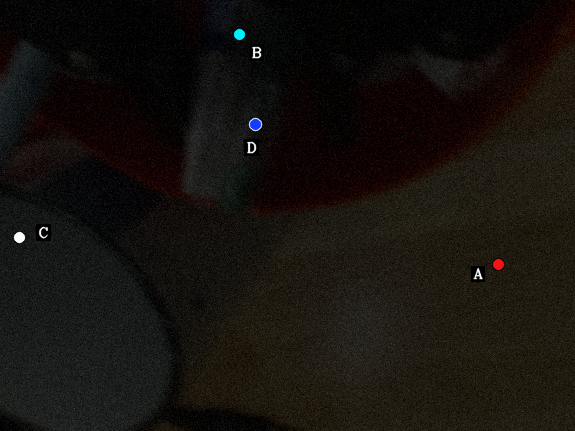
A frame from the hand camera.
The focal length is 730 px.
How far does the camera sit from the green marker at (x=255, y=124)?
0.155 metres

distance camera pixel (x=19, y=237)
0.173 metres

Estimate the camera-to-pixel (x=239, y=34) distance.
0.148 metres

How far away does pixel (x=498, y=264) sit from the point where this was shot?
0.239 metres

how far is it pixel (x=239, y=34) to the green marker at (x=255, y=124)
0.019 metres

